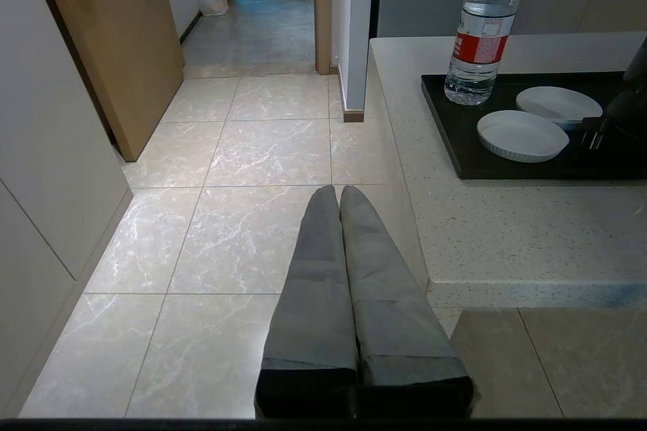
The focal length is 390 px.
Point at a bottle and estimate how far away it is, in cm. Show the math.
Pixel: (483, 20)
Edges: (455, 41), (501, 55)
Apparent span = sqrt((501 - 455)^2 + (55 - 41)^2) = 48 px
Physical span: about 6.1 cm
Distance from the camera = focal length * physical span / apparent span = 390 * 6.1 / 48 = 49.6 cm
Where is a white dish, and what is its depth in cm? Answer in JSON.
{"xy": [523, 138], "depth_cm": 48.1}
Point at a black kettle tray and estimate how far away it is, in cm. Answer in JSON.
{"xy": [627, 159], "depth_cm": 45.6}
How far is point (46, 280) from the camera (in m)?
1.220
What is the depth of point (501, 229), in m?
0.389
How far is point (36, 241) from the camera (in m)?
1.176
